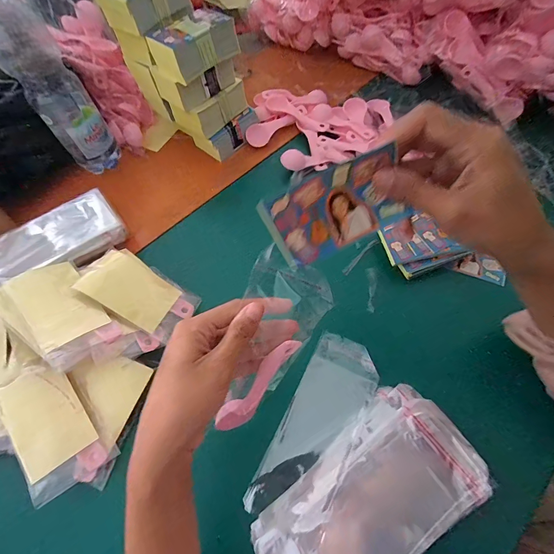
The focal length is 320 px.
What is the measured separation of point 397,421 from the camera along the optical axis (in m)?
0.293

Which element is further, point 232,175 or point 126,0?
point 232,175

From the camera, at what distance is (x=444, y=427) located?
28.4 cm

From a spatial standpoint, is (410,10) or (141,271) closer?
(141,271)

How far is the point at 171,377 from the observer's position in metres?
0.201

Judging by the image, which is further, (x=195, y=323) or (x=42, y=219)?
(x=42, y=219)

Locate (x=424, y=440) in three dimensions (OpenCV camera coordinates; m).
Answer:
(0.130, 0.144, 0.281)

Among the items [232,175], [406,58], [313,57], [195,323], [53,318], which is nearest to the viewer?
[195,323]

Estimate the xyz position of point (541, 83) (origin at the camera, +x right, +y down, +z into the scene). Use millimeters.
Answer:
(360, -263, 433)

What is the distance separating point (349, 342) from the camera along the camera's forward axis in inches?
13.52

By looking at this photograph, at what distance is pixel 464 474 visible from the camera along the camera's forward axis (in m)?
0.266

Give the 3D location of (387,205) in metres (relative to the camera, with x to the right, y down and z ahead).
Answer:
(0.076, -0.049, 0.218)

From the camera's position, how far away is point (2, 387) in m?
0.305

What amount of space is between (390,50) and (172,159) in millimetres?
409

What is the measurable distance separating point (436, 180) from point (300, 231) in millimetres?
96

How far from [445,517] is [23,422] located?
0.377 metres

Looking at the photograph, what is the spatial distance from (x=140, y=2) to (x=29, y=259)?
330 millimetres

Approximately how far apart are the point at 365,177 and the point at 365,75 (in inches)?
19.78

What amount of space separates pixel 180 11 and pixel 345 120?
0.883ft

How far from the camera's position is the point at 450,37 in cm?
47.8

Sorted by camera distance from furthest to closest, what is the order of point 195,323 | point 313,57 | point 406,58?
point 313,57 → point 406,58 → point 195,323

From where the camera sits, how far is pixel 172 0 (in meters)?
0.412

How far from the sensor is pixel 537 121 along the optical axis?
471 mm
